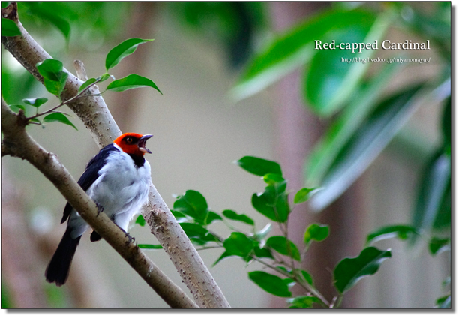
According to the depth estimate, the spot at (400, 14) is 85.1 cm from the camera.
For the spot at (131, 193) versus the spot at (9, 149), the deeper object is the spot at (131, 193).
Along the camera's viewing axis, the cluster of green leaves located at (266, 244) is 59.4 cm out.
